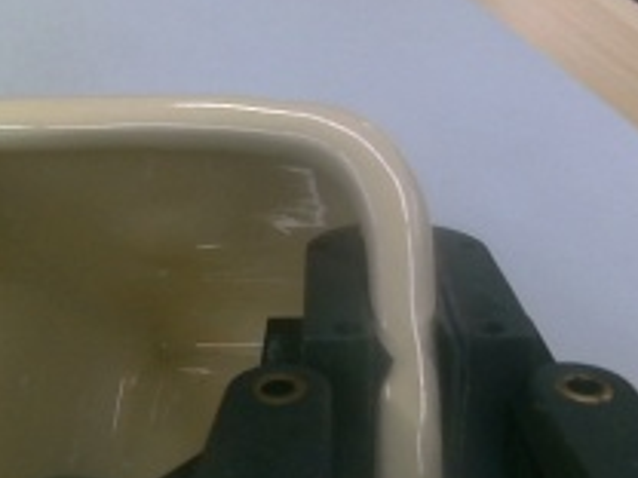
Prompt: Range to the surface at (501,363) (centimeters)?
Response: 7.6 cm

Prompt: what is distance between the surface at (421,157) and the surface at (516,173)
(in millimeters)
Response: 39 mm

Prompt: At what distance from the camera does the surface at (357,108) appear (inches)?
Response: 11.3 in

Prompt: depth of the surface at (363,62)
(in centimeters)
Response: 30.4 cm

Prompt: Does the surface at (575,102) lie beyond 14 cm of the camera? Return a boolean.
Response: True

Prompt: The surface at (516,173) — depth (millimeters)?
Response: 269 mm

